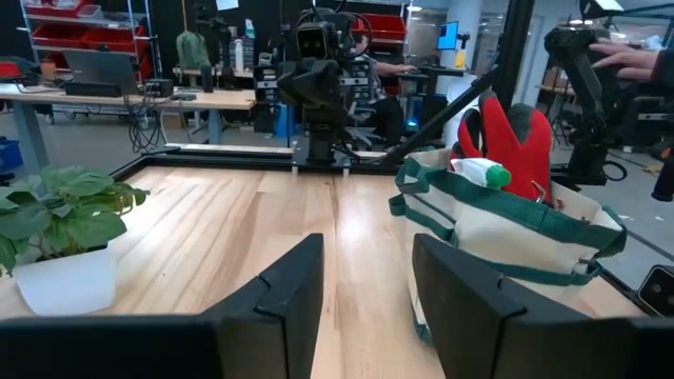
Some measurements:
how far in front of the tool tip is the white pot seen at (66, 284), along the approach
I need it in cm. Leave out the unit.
15.4
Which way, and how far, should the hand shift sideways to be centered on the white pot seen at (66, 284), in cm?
left: 25.1
